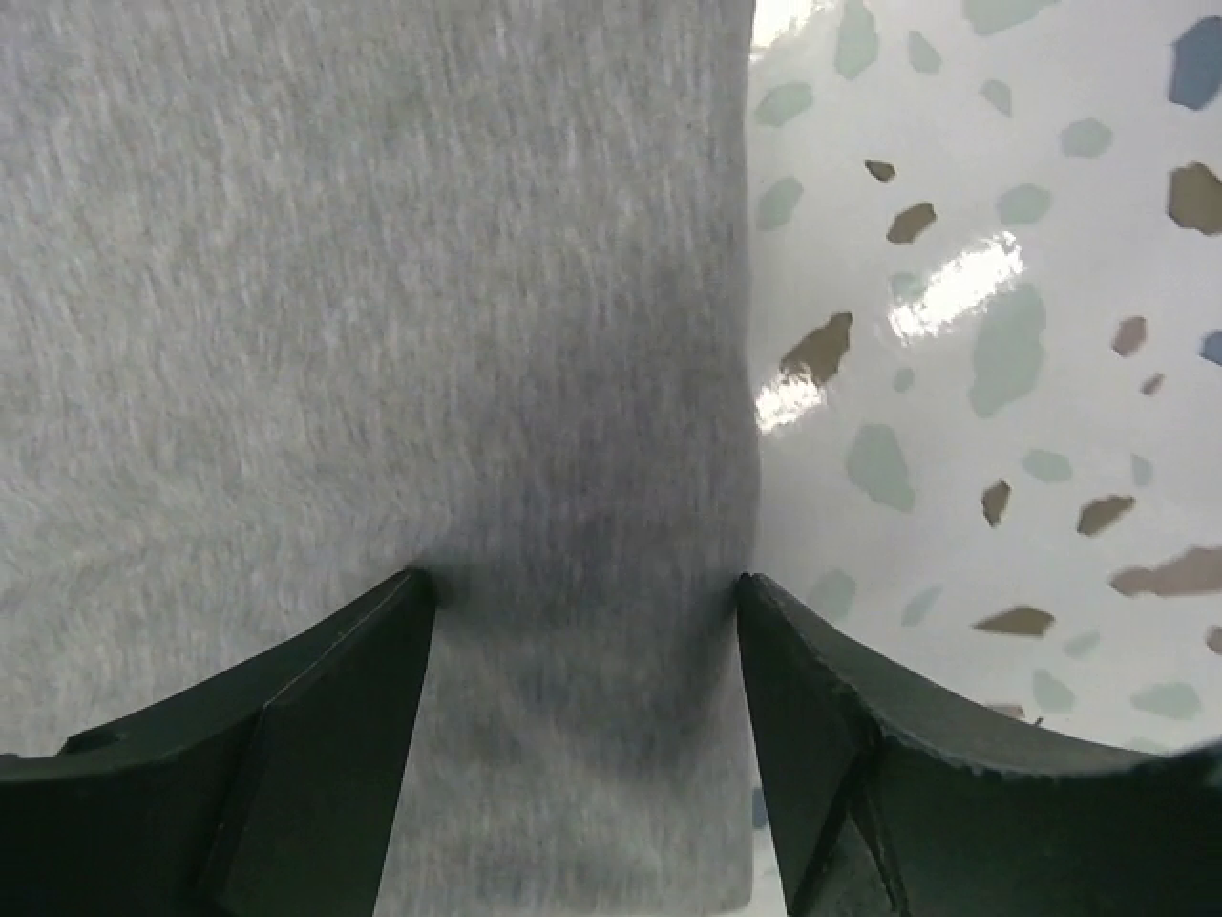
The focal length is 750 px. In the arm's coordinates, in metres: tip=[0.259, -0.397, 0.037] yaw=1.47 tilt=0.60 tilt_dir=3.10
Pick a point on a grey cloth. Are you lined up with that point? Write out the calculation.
Grey cloth: pixel (375, 287)
Spot straight below the gripper: (582, 587)
Gap right in the picture ≈ -0.037 m
Gap up in the picture ≈ 0.058 m
Picture right, in the arm's axes = (cos(yaw), sin(yaw)) = (cos(1.47), sin(1.47)) = (0.101, 0.995)
Picture up, in the arm's axes = (-sin(yaw), cos(yaw)) = (-0.995, 0.101)
Move = gap right × picture right + gap up × picture up = -0.037 × (0.101, 0.995) + 0.058 × (-0.995, 0.101) = (-0.061, -0.031) m
Goal = tip + move = (0.259, -0.397) + (-0.061, -0.031) = (0.198, -0.428) m
Length of the move = √((-0.061)² + (-0.031)²) = 0.068 m
Lined up (within 0.02 m)? 0.068 ≥ 0.02, so no
